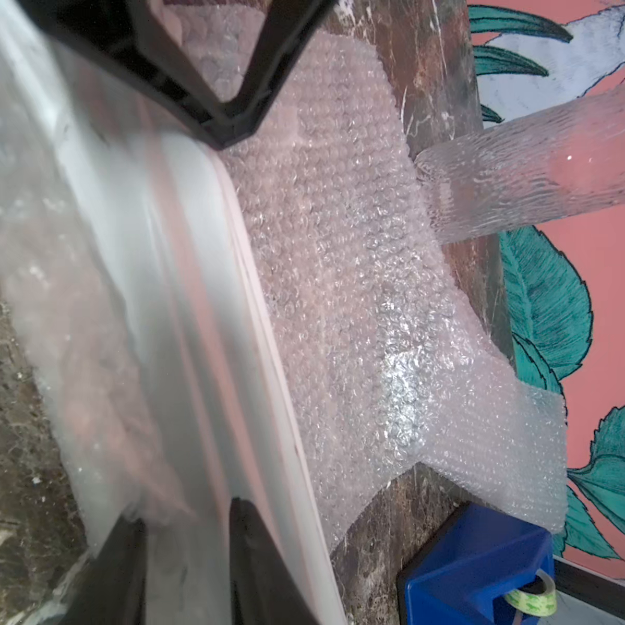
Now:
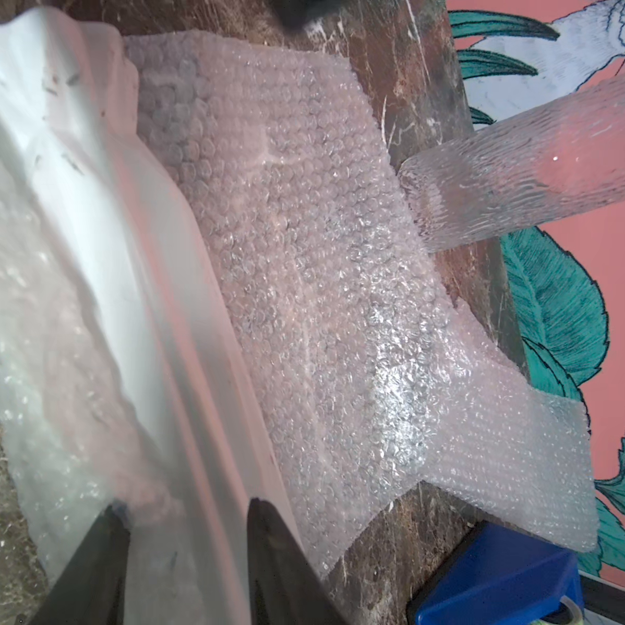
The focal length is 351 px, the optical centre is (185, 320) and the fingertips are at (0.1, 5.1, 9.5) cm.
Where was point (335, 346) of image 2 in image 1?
[349, 330]
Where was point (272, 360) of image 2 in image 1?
[293, 339]
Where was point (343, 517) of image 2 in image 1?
[350, 492]
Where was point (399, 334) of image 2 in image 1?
[408, 322]
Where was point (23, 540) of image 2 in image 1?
[62, 496]
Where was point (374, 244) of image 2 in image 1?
[390, 234]
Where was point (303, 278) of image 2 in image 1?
[323, 262]
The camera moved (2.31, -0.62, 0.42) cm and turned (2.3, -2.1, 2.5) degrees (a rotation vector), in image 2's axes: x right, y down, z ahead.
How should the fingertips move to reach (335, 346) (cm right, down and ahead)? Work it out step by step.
In image 1: (349, 330)
Lens distortion: small
Without the rotation = (349, 330) rotated by (-2.3, 2.1, -2.5) degrees = (366, 337)
Shift in x = 366 - 335 = 31 px
Pixels from centre = 366 - 185 = 181 px
Depth = (focal length × move right - pixels from centre × move ahead) / shift = (351 × 2.31 - 181 × 0.42) / 31 = (810.81 - 76.02) / 31 = 734.79 / 31 = 23.7 cm
Right of the camera ≈ 10.2 cm
Down from the camera ≈ 1.6 cm
From the fingertips = (right, down, depth) - fingertips = (10.2, 1.6, 23.7) - (0.1, 5.1, 9.5) = (10.1, -3.5, 14.2) cm
Between the fingers? no
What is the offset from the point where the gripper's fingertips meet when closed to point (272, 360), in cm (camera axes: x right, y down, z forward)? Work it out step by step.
In image 1: (293, 339)
Lens distortion: small
Without the rotation = (293, 339) rotated by (-2.3, 2.1, -2.5) degrees = (309, 348)
Shift in x = 309 - 272 = 37 px
Pixels from centre = 309 - 185 = 124 px
Depth = (focal length × move right - pixels from centre × move ahead) / shift = (351 × 2.31 - 124 × 0.42) / 37 = (810.81 - 52.08) / 37 = 758.73 / 37 = 20.5 cm
Right of the camera = (x - centre x) × depth / focal length = (272 - 185) × 20.5 / 351 = 5.1 cm
Down from the camera = (y - centre y) × depth / focal length = (360 - 320) × 20.5 / 351 = 2.3 cm
From the fingertips = (right, down, depth) - fingertips = (5.1, 2.3, 20.5) - (0.1, 5.1, 9.5) = (5.0, -2.8, 11.0) cm
Between the fingers? no
